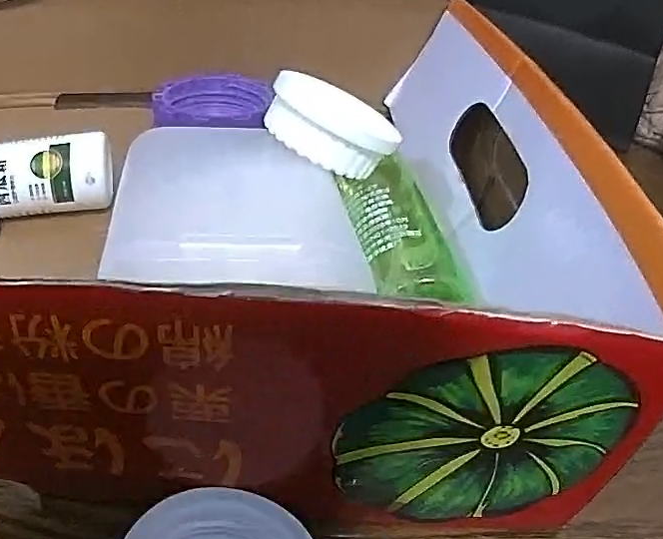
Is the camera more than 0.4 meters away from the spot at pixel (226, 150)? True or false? False.
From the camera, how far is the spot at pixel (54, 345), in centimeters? 8.6 centimeters.
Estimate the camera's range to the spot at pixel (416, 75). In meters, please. 0.278 meters.
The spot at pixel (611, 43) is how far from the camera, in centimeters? 30.6 centimeters.
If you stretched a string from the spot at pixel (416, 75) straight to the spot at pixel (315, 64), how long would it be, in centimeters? 4.8 centimeters.
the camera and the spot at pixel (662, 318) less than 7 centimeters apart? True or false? False.
